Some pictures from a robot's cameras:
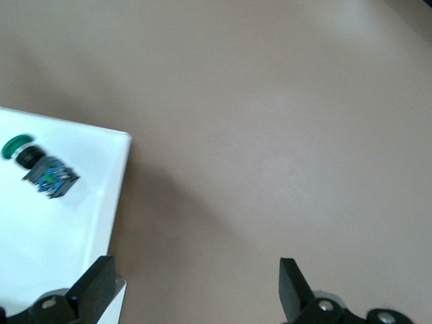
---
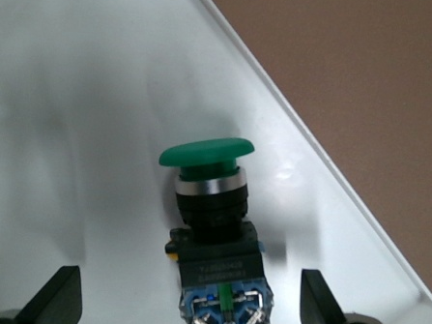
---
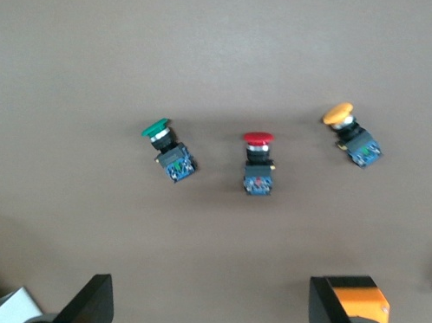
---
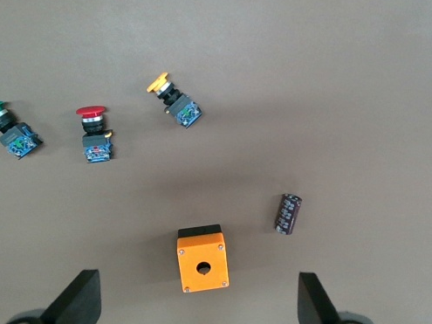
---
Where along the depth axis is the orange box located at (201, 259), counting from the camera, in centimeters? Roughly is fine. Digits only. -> 51
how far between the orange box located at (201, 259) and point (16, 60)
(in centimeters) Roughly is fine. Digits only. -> 39
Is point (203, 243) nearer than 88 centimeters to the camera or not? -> Yes.
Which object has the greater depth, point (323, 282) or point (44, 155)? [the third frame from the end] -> point (44, 155)
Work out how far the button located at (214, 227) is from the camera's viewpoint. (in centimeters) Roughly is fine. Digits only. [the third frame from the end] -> 15
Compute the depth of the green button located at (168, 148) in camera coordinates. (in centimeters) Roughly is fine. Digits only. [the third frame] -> 43
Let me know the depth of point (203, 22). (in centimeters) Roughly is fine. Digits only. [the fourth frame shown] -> 48
